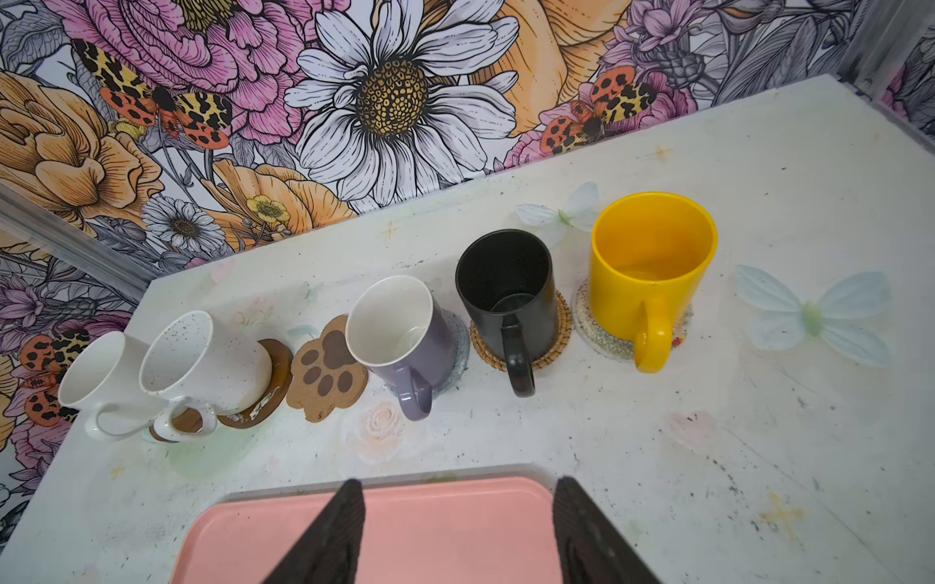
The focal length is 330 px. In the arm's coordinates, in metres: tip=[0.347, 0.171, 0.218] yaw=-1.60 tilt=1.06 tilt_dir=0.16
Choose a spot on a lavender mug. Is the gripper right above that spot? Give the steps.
Lavender mug: pixel (384, 327)
Where the gripper would land: (535, 517)
Error right in the image ≈ -0.131 m
Error up in the image ≈ 0.161 m
Image right, in the arm's axes = (cos(yaw), sin(yaw)) = (cos(-1.60), sin(-1.60)) = (-0.029, -1.000)
Image up, in the arm's axes = (-sin(yaw), cos(yaw)) = (1.000, -0.029)
Move = error right × image right + error up × image up = -0.131 × (-0.029, -1.000) + 0.161 × (1.000, -0.029) = (0.165, 0.126) m
Goal = tip + move = (0.347, 0.171) + (0.165, 0.126) = (0.512, 0.297) m
Distance to move = √(0.165² + 0.126²) = 0.208 m
Lined up (within 0.02 m)? 0.208 ≥ 0.02, so no
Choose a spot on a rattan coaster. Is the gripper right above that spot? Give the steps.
Rattan coaster: pixel (556, 351)
Where the gripper would land: (535, 517)
Error right in the image ≈ 0.037 m
Error up in the image ≈ 0.132 m
Image right, in the arm's axes = (cos(yaw), sin(yaw)) = (cos(-1.60), sin(-1.60)) = (-0.029, -1.000)
Image up, in the arm's axes = (-sin(yaw), cos(yaw)) = (1.000, -0.029)
Move = error right × image right + error up × image up = 0.037 × (-0.029, -1.000) + 0.132 × (1.000, -0.029) = (0.131, -0.041) m
Goal = tip + move = (0.347, 0.171) + (0.131, -0.041) = (0.478, 0.130) m
Distance to move = √(0.131² + (-0.041)²) = 0.137 m
Lined up (within 0.02 m)? 0.137 ≥ 0.02, so no
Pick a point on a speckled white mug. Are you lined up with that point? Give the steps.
Speckled white mug: pixel (206, 368)
Where the gripper would land: (535, 517)
Error right in the image ≈ -0.301 m
Error up in the image ≈ 0.122 m
Image right, in the arm's axes = (cos(yaw), sin(yaw)) = (cos(-1.60), sin(-1.60)) = (-0.029, -1.000)
Image up, in the arm's axes = (-sin(yaw), cos(yaw)) = (1.000, -0.029)
Move = error right × image right + error up × image up = -0.301 × (-0.029, -1.000) + 0.122 × (1.000, -0.029) = (0.131, 0.297) m
Goal = tip + move = (0.347, 0.171) + (0.131, 0.297) = (0.478, 0.468) m
Distance to move = √(0.131² + 0.297²) = 0.325 m
Lined up (within 0.02 m)? 0.325 ≥ 0.02, so no
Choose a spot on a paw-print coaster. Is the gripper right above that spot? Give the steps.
Paw-print coaster: pixel (329, 378)
Where the gripper would land: (535, 517)
Error right in the image ≈ -0.224 m
Error up in the image ≈ 0.136 m
Image right, in the arm's axes = (cos(yaw), sin(yaw)) = (cos(-1.60), sin(-1.60)) = (-0.029, -1.000)
Image up, in the arm's axes = (-sin(yaw), cos(yaw)) = (1.000, -0.029)
Move = error right × image right + error up × image up = -0.224 × (-0.029, -1.000) + 0.136 × (1.000, -0.029) = (0.142, 0.220) m
Goal = tip + move = (0.347, 0.171) + (0.142, 0.220) = (0.489, 0.391) m
Distance to move = √(0.142² + 0.220²) = 0.262 m
Lined up (within 0.02 m)? 0.262 ≥ 0.02, so no
